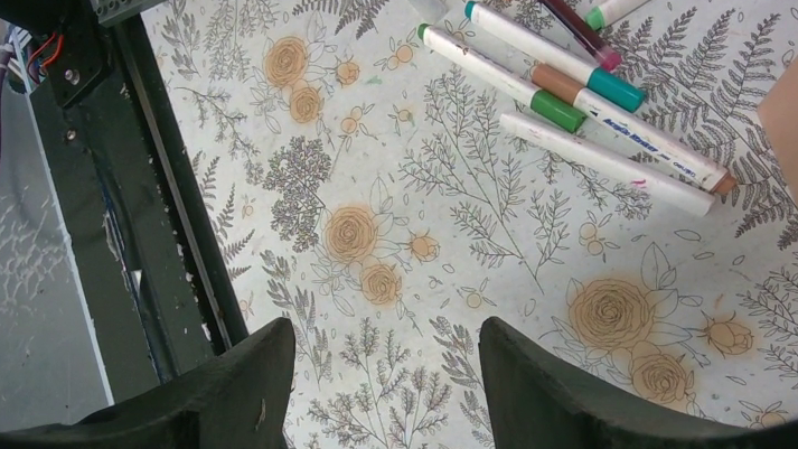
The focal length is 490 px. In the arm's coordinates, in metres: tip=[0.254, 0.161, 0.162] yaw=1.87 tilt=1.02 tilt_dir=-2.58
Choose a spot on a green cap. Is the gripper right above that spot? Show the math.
Green cap: pixel (546, 105)
Spot straight below the gripper: (494, 320)
Error right in the image ≈ 0.037 m
Error up in the image ≈ 0.124 m
Image right, in the arm's axes = (cos(yaw), sin(yaw)) = (cos(1.87), sin(1.87)) = (-0.295, 0.956)
Image up, in the arm's axes = (-sin(yaw), cos(yaw)) = (-0.956, -0.295)
Move = error right · image right + error up · image up = 0.037 · (-0.295, 0.956) + 0.124 · (-0.956, -0.295) = (-0.129, -0.001) m
New position = tip + move = (0.254, 0.161) + (-0.129, -0.001) = (0.125, 0.160) m
Length of the move = √((-0.129)² + (-0.001)²) = 0.129 m
Lined up (within 0.02 m)? 0.129 ≥ 0.02, so no
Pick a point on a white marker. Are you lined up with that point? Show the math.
White marker: pixel (576, 150)
Spot straight below the gripper: (494, 320)
Error right in the image ≈ 0.052 m
Error up in the image ≈ 0.095 m
Image right, in the arm's axes = (cos(yaw), sin(yaw)) = (cos(1.87), sin(1.87)) = (-0.295, 0.956)
Image up, in the arm's axes = (-sin(yaw), cos(yaw)) = (-0.956, -0.295)
Move = error right · image right + error up · image up = 0.052 · (-0.295, 0.956) + 0.095 · (-0.956, -0.295) = (-0.106, 0.022) m
New position = tip + move = (0.254, 0.161) + (-0.106, 0.022) = (0.148, 0.183) m
Length of the move = √((-0.106)² + 0.022²) = 0.108 m
Lined up (within 0.02 m)? 0.108 ≥ 0.02, so no
